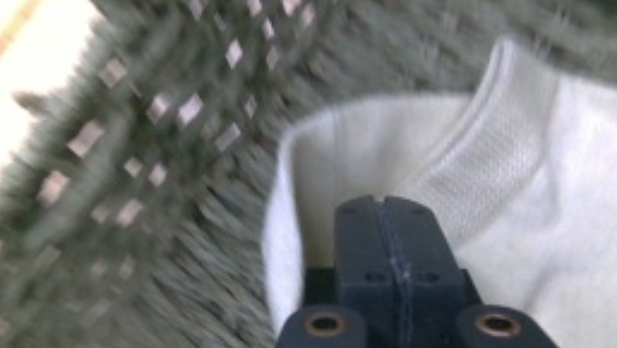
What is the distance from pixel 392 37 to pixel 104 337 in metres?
0.115

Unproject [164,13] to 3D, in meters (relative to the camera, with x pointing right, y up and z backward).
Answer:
(-0.025, 0.028, -0.093)

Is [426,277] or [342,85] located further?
[342,85]

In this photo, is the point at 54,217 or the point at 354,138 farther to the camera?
the point at 354,138

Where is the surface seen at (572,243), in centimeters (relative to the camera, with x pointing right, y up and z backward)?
(5.1, -1.3, -9.8)

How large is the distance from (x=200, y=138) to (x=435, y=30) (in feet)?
0.227

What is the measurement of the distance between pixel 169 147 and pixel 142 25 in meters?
0.033

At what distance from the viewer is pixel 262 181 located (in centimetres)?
14.3

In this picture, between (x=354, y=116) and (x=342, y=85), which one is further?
(x=342, y=85)

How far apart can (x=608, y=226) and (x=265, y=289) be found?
8.2cm

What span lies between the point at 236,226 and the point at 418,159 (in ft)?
0.176

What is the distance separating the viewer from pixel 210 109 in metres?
0.122

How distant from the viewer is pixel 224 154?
0.459 feet

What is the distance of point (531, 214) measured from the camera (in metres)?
0.104

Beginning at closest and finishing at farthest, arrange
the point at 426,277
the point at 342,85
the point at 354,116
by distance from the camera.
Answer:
the point at 426,277, the point at 354,116, the point at 342,85

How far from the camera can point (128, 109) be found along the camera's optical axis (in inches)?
3.91

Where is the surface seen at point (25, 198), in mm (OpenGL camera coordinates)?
(-49, -4, -92)

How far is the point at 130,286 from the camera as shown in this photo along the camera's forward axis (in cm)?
14.0

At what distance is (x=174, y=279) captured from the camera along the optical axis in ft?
0.469

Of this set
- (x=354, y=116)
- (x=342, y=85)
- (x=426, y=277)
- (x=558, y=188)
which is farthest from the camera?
(x=342, y=85)

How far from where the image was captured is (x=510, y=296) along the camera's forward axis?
10.0 centimetres

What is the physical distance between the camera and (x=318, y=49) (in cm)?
14.6

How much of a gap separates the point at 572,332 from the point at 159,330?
0.102 m
